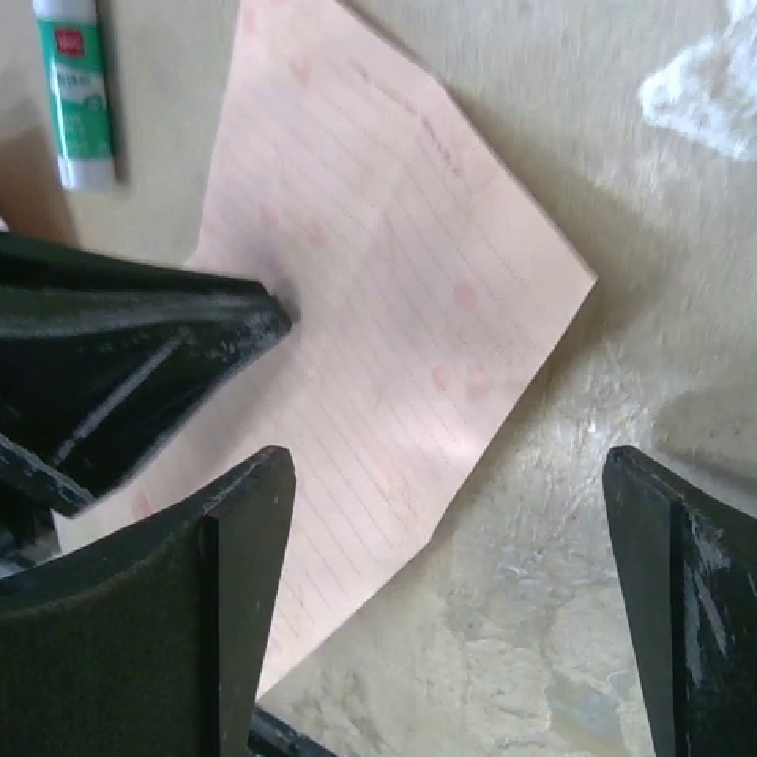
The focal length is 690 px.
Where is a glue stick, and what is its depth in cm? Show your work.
Position in the image: (74, 85)
Edges: (50, 98), (106, 90)
Size in the image = √((106 − 50)² + (98 − 90)²) = 57 px
Real size ≈ 1.9 cm
Depth = focal length × real size / size in the image = 690 × 1.9 / 57 = 23.0 cm
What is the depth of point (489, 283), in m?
0.172
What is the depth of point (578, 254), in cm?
15.5
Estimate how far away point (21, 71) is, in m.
0.301
